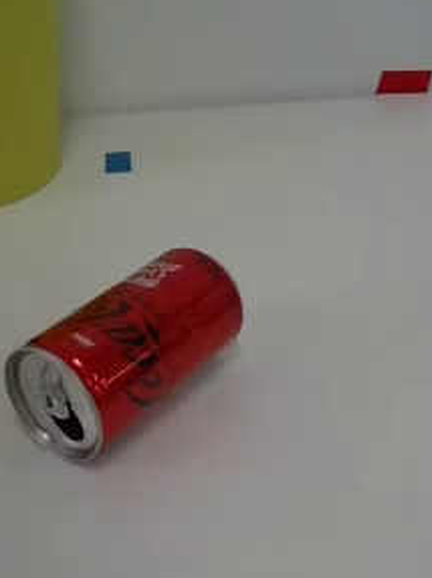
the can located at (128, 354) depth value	30.7 cm
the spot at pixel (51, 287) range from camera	43.7 cm
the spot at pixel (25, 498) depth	29.6 cm
